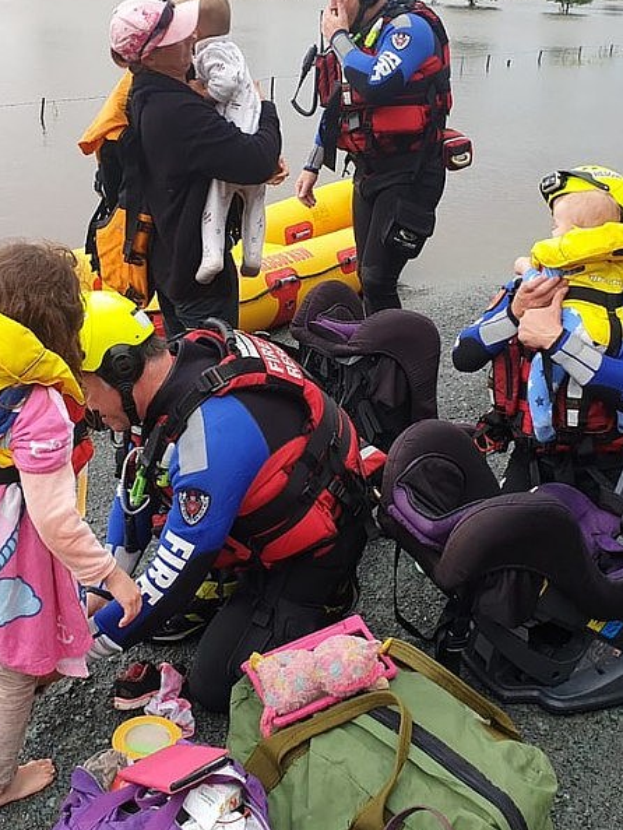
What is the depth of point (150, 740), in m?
2.318
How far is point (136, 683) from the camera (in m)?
2.629
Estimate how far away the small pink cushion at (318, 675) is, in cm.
212.7
